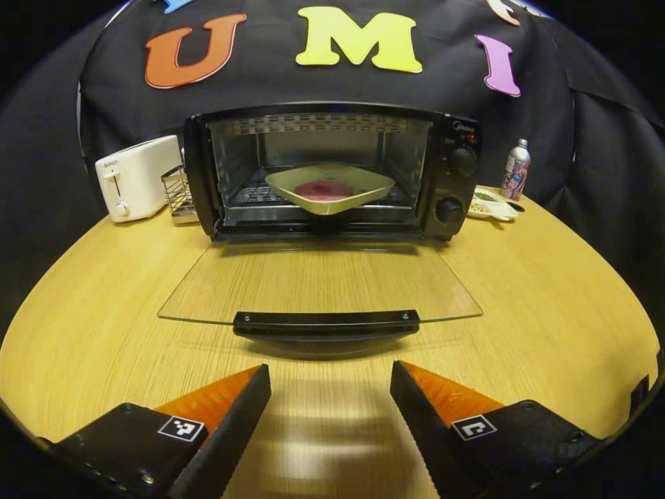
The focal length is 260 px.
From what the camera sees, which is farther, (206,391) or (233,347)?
(233,347)

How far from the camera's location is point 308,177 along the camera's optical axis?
33.7 centimetres

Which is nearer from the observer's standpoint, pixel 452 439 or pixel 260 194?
pixel 452 439

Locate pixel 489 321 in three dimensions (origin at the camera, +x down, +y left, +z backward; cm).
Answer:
(7.5, -14.9, -19.7)

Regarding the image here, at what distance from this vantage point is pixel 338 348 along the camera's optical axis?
6.86 inches

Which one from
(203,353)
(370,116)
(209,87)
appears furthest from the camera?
(209,87)

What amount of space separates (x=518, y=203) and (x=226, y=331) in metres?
0.639

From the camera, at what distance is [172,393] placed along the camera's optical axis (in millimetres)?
132

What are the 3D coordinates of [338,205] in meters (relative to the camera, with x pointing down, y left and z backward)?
(-0.052, -0.006, -0.262)

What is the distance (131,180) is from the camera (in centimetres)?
31.2

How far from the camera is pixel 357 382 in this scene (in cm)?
15.5

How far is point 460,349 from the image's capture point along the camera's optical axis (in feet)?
0.570

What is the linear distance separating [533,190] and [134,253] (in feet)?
3.485

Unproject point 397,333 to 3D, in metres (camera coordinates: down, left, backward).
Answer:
(0.066, -0.046, -0.165)

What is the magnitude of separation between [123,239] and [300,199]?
0.323 meters

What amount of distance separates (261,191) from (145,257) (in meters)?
0.198

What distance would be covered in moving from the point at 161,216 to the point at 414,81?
2.185 ft

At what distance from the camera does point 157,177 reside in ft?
1.227

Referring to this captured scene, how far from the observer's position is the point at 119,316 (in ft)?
0.623

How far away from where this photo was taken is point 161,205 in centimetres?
39.9

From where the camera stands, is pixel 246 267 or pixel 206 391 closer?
pixel 206 391

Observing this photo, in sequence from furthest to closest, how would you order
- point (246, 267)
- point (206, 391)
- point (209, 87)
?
point (209, 87) → point (246, 267) → point (206, 391)

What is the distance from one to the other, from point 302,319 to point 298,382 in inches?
2.08
